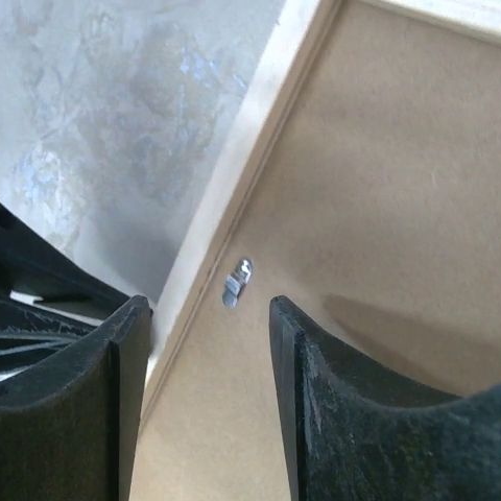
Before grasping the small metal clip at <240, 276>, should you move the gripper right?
Yes

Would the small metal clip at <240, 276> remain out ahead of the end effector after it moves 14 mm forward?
Yes

